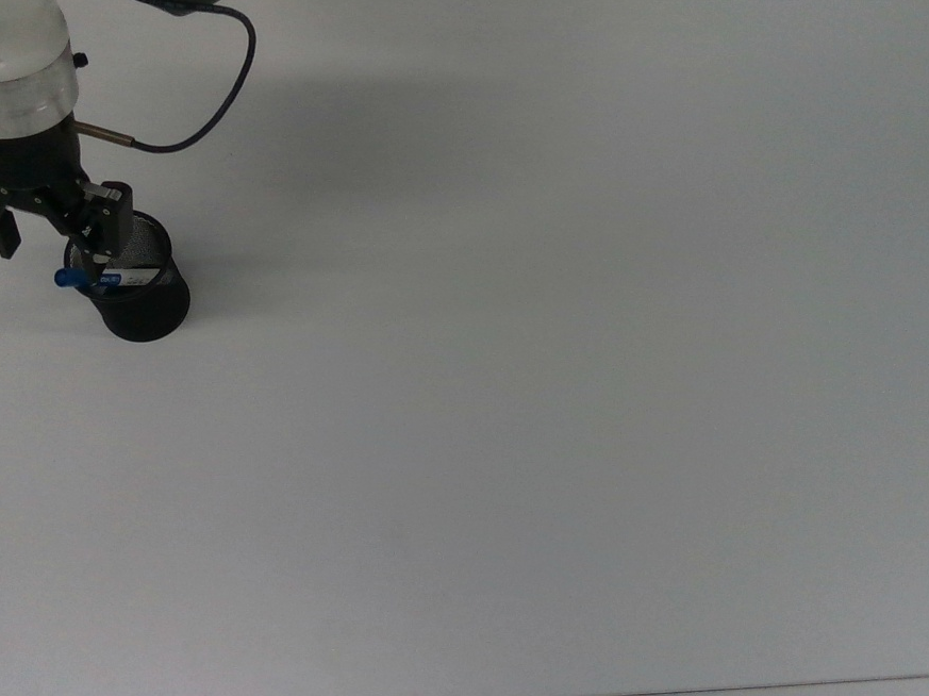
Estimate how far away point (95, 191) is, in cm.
68.8
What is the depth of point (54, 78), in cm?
59.5
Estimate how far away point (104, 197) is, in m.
0.687
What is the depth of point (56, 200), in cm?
69.0
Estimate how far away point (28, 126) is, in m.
0.604
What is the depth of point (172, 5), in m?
0.599
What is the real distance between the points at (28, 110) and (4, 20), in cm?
6.9
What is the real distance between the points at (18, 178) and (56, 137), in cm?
3.9
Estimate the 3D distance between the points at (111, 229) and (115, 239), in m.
0.015
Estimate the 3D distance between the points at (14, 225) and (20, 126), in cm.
18.3
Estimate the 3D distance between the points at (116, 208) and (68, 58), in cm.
12.1
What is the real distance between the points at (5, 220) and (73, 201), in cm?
9.5
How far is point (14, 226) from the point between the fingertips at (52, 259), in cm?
3.8
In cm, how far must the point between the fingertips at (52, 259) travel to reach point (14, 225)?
3.9
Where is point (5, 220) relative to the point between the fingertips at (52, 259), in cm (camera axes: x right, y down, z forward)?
-2.6, -2.9, -2.5
